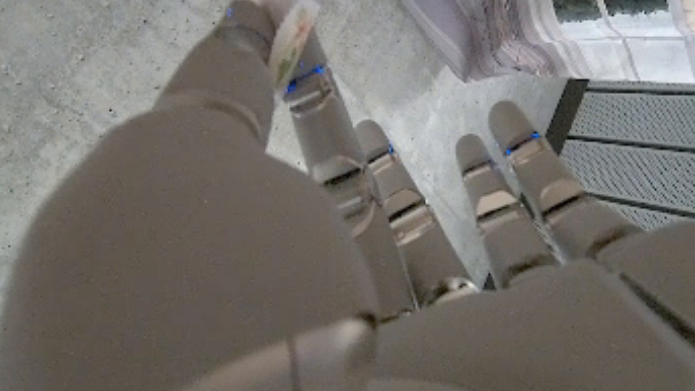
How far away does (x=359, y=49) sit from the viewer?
37.83 inches

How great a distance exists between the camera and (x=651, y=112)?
53.07 inches

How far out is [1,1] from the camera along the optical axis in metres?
0.617

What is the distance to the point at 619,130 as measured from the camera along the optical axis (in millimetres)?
1386

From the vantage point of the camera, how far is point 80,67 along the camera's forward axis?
0.681m

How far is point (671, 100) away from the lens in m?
1.320

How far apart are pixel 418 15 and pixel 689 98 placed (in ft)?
3.100

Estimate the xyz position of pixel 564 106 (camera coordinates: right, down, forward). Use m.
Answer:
(0.771, -0.292, 1.546)

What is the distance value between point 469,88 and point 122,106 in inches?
34.01

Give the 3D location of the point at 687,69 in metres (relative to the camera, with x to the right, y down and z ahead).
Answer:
(0.507, -0.172, 0.635)

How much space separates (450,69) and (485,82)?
8.76 inches

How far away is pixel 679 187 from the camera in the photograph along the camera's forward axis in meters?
1.207

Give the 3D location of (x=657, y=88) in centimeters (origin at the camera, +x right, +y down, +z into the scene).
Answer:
(98.5, -31.4, 136.4)

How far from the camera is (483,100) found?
4.186ft

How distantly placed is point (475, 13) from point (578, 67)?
217mm

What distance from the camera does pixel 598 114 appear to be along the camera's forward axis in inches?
57.38
